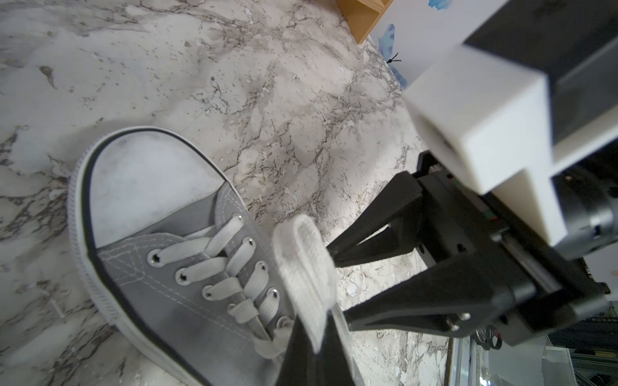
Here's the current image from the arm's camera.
the spot at (55, 265) vs the spot at (109, 121) farther: spot at (109, 121)
the spot at (266, 334) vs the spot at (289, 45) farther: spot at (289, 45)
the spot at (187, 335) vs the spot at (418, 71) farther: spot at (418, 71)
measured depth of the spot at (375, 202) (cm): 13.4
